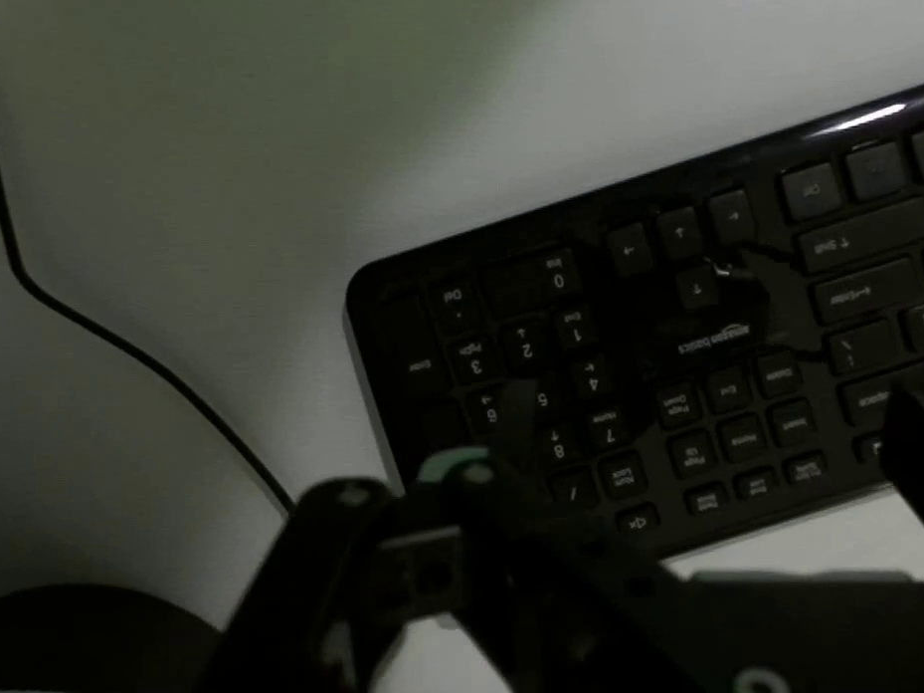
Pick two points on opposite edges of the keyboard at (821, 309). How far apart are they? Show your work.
Physical size ≈ 13.4 cm
Edges: (766, 137), (878, 487)
Apparent size = √((878 - 766)² + (487 - 137)²) = 367 px
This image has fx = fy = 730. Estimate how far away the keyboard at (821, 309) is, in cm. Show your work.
Distance = focal length · physical size / apparent size = 730 · 13.4 / 367 = 26.7 cm
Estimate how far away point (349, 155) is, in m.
0.264
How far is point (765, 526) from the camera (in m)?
0.269
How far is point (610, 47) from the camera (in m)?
0.261
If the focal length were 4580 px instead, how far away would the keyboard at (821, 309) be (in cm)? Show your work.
Distance = focal length · physical size / apparent size = 4580 · 13.4 / 367 = 167.2 cm
